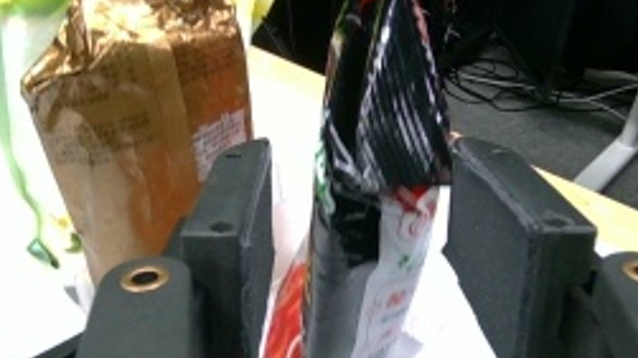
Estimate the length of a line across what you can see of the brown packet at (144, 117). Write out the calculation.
True size ≈ 8.4 cm
Opposite edges: (48, 154), (247, 79)
Size in pixels = √((247 - 48)² + (154 - 79)²) = 213 px
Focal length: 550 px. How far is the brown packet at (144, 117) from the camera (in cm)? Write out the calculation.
Distance from the camera = focal length · true size / size in pixels = 550 · 8.4 / 213 = 21.7 cm
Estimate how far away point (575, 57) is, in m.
1.888
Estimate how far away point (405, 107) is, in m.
0.093
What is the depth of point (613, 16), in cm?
186.8
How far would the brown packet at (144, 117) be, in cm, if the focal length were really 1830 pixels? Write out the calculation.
Distance from the camera = focal length · true size / size in pixels = 1830 · 8.4 / 213 = 72.2 cm
